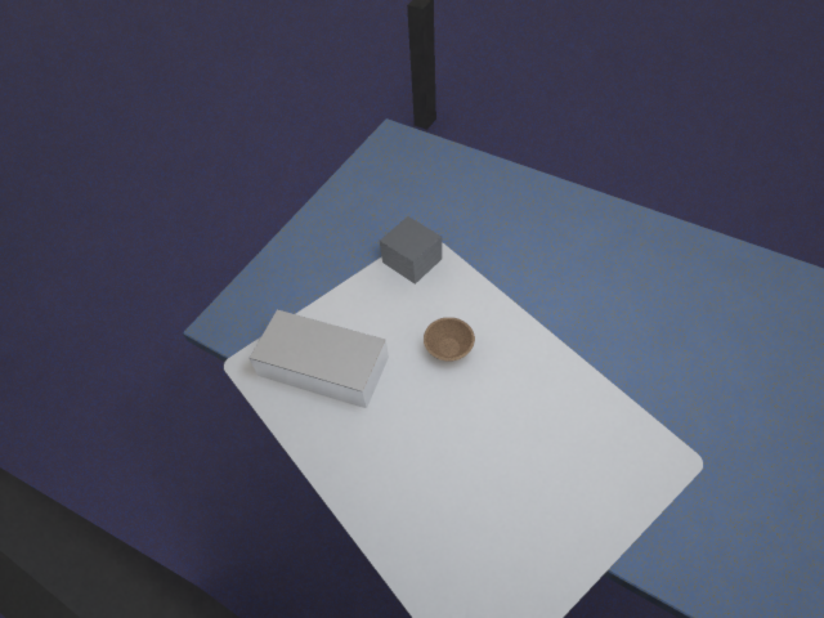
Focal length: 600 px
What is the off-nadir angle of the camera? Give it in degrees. around 36 deg
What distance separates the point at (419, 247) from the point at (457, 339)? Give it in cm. around 17.3 cm
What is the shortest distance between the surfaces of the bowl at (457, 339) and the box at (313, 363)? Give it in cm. around 5.9 cm
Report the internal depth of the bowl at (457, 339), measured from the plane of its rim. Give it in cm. around 2.7 cm
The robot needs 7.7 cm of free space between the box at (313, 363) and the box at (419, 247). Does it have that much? yes
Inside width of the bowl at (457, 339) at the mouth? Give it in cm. around 7.3 cm
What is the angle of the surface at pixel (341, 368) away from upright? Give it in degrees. around 90 deg
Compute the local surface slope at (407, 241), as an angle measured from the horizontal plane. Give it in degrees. around 0 deg
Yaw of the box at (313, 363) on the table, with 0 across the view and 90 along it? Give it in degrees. around 19 deg
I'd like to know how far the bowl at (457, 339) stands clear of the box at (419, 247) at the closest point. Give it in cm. around 10.3 cm
